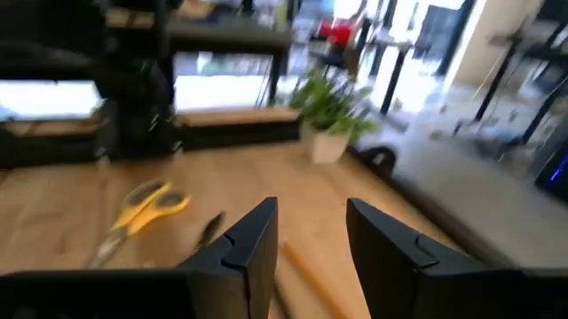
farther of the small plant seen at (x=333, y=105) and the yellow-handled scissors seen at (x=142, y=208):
The small plant
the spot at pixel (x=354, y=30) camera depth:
2348 millimetres
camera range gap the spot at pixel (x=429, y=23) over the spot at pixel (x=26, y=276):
4133 millimetres
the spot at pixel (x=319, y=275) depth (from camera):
317 millimetres
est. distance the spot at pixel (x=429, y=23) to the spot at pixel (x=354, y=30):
2543 millimetres
